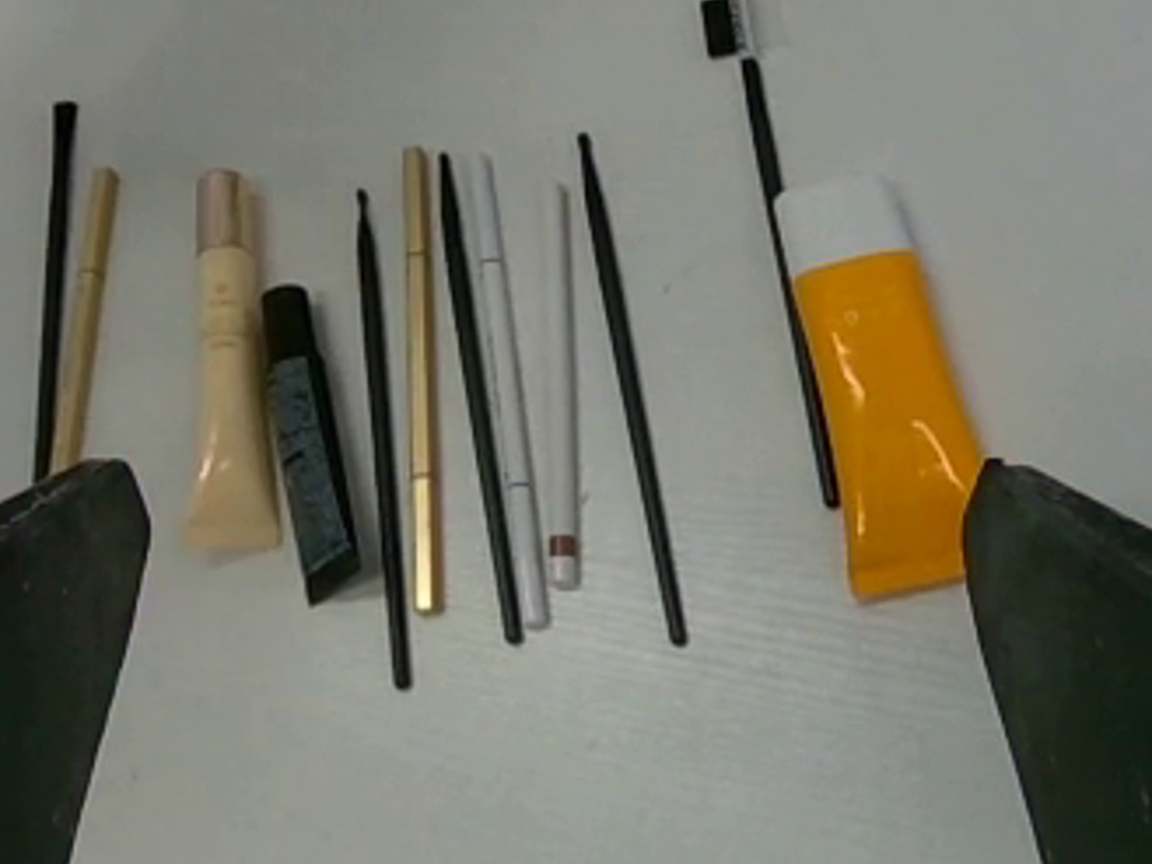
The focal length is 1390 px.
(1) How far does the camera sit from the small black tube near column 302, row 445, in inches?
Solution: 16.0in.
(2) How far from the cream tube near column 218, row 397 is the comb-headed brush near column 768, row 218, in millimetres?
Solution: 175mm.
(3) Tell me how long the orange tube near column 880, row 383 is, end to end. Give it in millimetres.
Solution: 116mm.
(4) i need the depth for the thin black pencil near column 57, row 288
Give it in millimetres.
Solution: 469mm.
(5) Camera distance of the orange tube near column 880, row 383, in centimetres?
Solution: 37.0cm.
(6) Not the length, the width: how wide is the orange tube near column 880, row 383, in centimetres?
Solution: 3.6cm.
